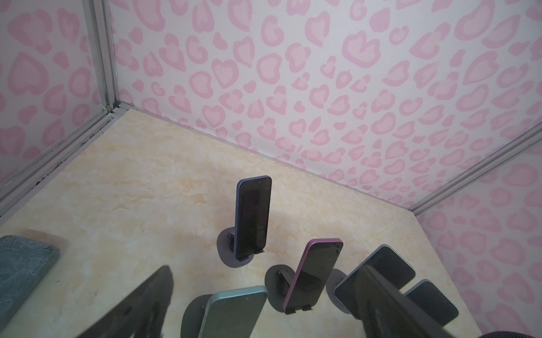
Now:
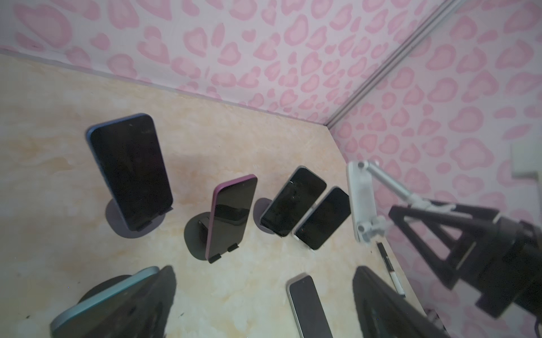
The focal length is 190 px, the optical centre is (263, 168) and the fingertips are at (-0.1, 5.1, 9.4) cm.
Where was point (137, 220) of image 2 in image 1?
[241, 251]
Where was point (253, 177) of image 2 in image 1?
[340, 241]
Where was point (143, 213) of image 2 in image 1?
[245, 247]
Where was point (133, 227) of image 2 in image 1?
[238, 256]
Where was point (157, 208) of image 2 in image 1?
[255, 247]
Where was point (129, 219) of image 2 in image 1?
[239, 249]
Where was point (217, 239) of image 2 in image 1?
[295, 293]
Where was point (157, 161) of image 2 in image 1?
[266, 210]
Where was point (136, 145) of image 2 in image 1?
[258, 196]
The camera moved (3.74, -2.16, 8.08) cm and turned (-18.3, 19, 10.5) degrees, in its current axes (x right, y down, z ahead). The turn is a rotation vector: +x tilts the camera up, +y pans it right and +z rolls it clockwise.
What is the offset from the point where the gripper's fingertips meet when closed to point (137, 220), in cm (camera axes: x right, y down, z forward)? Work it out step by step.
Match in image 1: (241, 251)
Lens distortion: small
Corrected for the turn = (241, 251) rotated by (18.3, -19, -10.5) degrees = (188, 198)
Parallax in x = 188 - 137 = 51 px
Pixels from centre = 188 - 263 = -75 px
Depth = (focal length × move right - pixels from centre × move ahead) / parallax = (190 × 3.74 - (-75) × 8.08) / 51 = (710.6 - (-606)) / 51 = 1316.6 / 51 = 25.8 cm
Right of the camera ≈ -17.2 cm
Down from the camera ≈ 6.6 cm
From the fingertips = (right, down, depth) - fingertips = (-17.2, 6.6, 25.8) - (-0.1, 5.1, 9.4) = (-17.1, 1.5, 16.4) cm
If I closed now, would that point be between the fingertips? no
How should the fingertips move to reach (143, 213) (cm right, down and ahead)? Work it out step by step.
Match in image 1: (245, 247)
Lens distortion: small
Corrected for the turn = (245, 247) rotated by (18.3, -19, -10.5) degrees = (191, 193)
Parallax in x = 191 - 143 = 48 px
Pixels from centre = 191 - 263 = -72 px
Depth = (focal length × move right - pixels from centre × move ahead) / parallax = (190 × 3.74 - (-72) × 8.08) / 48 = (710.6 - (-581.76)) / 48 = 1292.36 / 48 = 26.9 cm
Right of the camera ≈ -17.1 cm
Down from the camera ≈ 6.0 cm
From the fingertips = (right, down, depth) - fingertips = (-17.1, 6.0, 26.9) - (-0.1, 5.1, 9.4) = (-17.0, 0.9, 17.5) cm
If I closed now, would that point be between the fingertips? no
